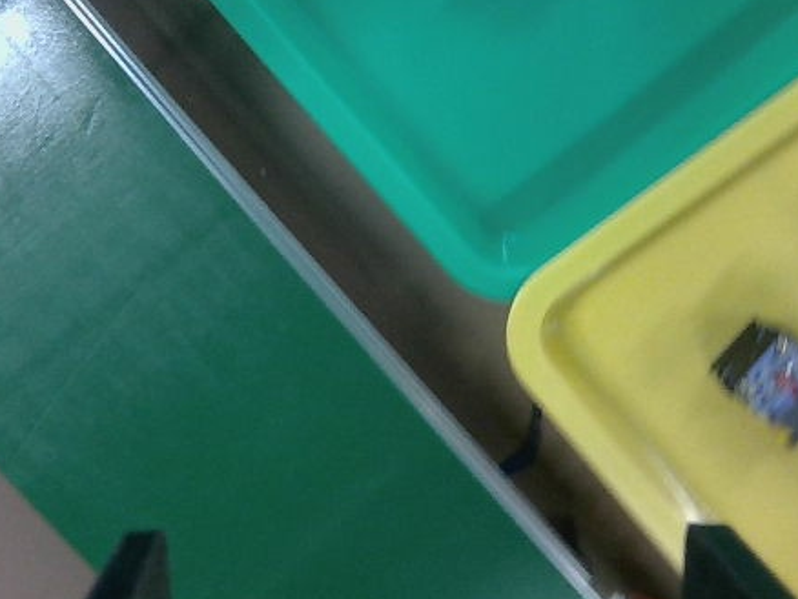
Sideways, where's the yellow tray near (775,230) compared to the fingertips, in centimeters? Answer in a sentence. I need to move sideways to line up with the yellow tray near (775,230), and the move is 17.1 cm right.
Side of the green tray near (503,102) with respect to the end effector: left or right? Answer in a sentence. Relative to my fingers, the green tray near (503,102) is on my right.
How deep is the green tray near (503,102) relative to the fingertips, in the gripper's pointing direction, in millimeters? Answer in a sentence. Looking down the gripper's axis, the fingertips are behind the green tray near (503,102) by 219 mm.
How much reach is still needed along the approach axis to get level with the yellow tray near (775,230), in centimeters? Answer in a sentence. Looking down the gripper's axis, the fingertips are behind the yellow tray near (775,230) by 21.6 cm.
